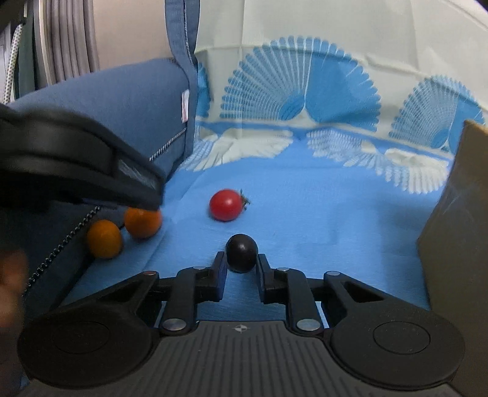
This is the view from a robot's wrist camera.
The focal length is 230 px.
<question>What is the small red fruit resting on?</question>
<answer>the blue patterned fabric</answer>
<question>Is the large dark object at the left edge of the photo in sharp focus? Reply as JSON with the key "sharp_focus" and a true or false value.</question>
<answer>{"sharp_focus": false}</answer>
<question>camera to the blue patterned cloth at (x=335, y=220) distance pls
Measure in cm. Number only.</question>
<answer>21.2</answer>
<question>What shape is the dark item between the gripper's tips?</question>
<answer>round, slightly pointed at the bottom</answer>
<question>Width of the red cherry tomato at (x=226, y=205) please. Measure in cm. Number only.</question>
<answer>3.8</answer>
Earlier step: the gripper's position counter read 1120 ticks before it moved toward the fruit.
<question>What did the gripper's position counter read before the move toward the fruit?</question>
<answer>1120 ticks</answer>
